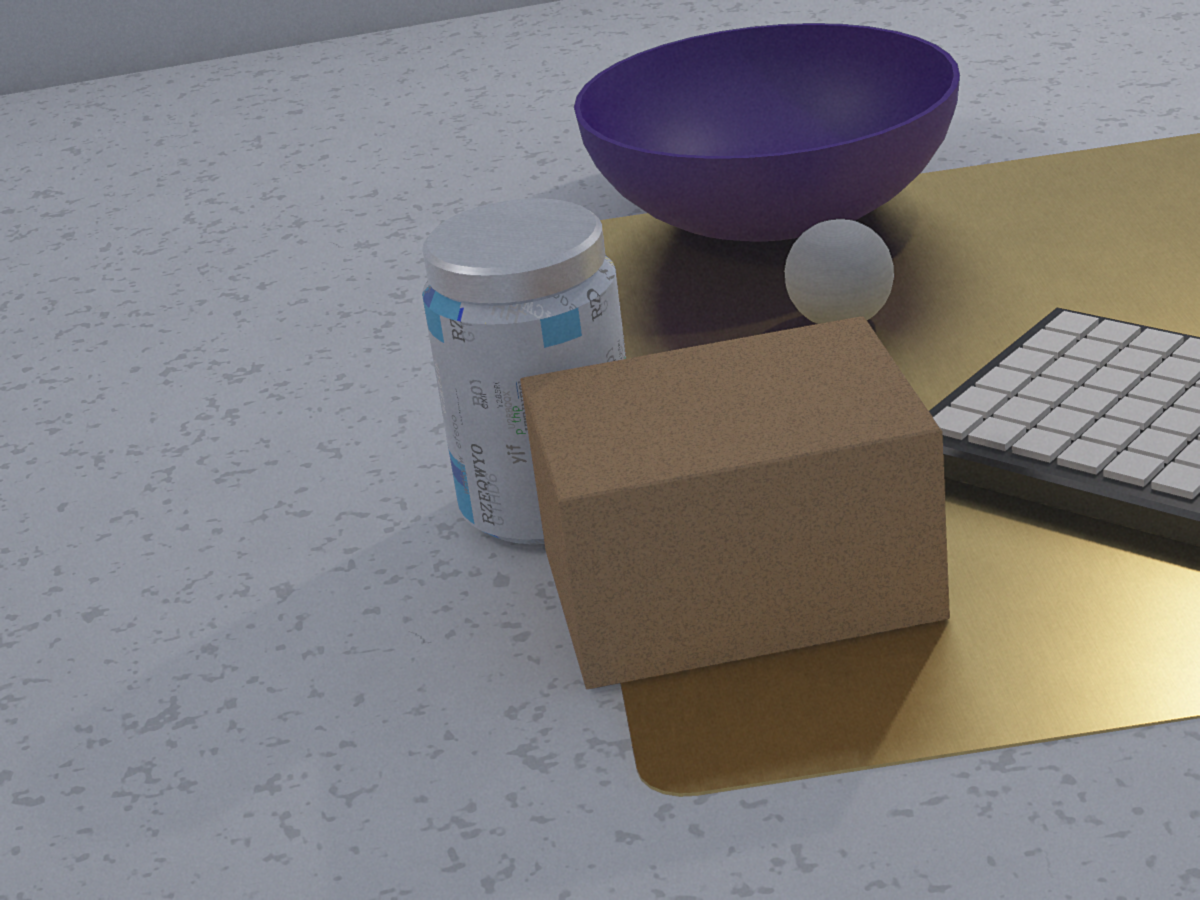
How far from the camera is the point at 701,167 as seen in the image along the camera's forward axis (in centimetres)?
96.9

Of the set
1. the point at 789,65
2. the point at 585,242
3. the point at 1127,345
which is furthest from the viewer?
the point at 789,65

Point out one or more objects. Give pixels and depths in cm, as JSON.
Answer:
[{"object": "ball", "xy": [839, 272], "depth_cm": 91.3}, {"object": "bowl", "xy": [769, 114], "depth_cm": 112.5}]

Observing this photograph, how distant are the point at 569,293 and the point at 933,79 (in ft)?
1.22

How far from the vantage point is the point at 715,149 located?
1.12m

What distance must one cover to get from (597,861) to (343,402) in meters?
0.35

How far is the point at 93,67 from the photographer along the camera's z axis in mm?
1392

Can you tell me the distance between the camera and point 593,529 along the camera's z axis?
2.275 feet

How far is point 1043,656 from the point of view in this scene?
71.0cm

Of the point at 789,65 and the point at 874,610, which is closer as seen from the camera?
the point at 874,610

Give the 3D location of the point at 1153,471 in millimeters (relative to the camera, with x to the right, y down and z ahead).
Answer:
(203, 8, 774)

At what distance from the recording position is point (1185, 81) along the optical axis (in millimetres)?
1165

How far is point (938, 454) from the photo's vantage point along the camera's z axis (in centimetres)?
70.3

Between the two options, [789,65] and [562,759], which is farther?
[789,65]

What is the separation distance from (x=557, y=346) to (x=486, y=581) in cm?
9.5

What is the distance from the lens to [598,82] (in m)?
1.08

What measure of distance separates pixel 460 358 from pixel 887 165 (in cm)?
29.3

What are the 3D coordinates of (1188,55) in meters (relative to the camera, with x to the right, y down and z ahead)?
(0.334, -0.224, 1.200)
